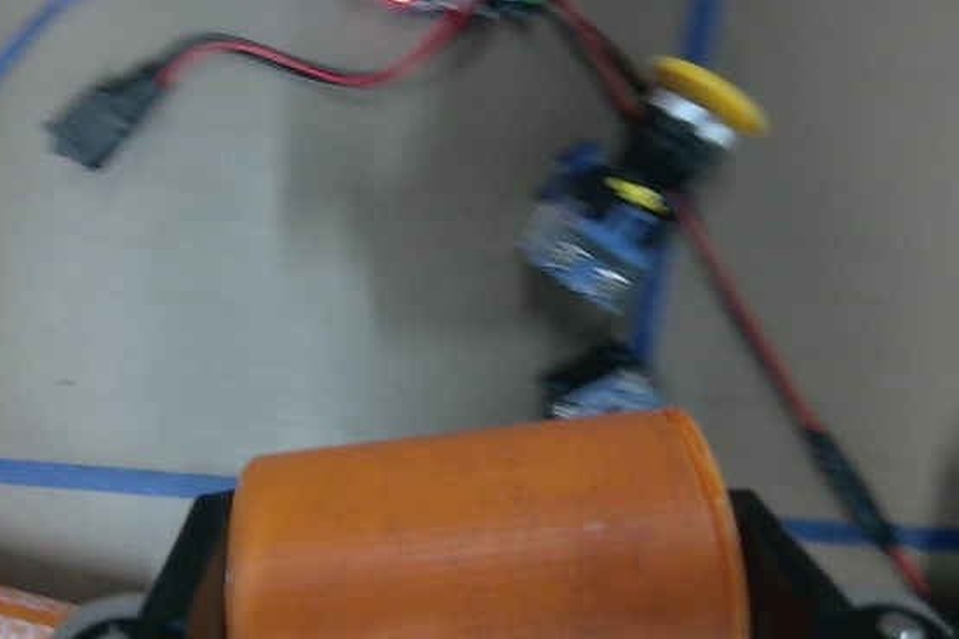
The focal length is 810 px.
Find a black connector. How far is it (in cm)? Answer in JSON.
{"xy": [101, 117], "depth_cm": 25.7}
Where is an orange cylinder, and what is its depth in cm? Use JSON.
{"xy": [589, 526], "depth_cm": 12.3}
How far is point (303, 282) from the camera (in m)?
0.282
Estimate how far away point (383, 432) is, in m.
0.293
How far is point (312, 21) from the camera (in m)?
0.268
